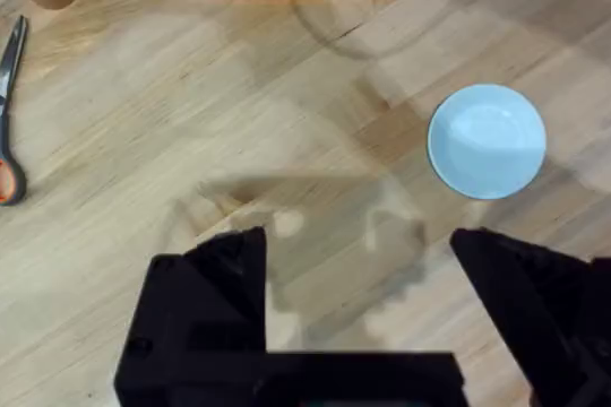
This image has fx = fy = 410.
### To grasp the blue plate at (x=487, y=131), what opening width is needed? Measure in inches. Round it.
4 inches

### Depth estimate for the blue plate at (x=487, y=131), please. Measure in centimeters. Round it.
41 centimeters

